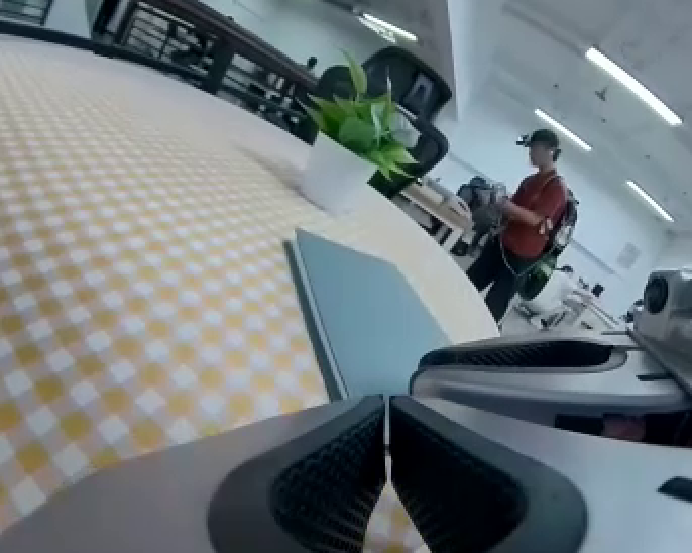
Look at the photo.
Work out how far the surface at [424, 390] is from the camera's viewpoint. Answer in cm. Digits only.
12.5

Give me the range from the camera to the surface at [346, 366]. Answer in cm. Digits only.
19.3

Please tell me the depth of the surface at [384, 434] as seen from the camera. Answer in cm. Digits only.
10.3

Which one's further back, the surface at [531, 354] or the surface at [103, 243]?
surface at [103, 243]

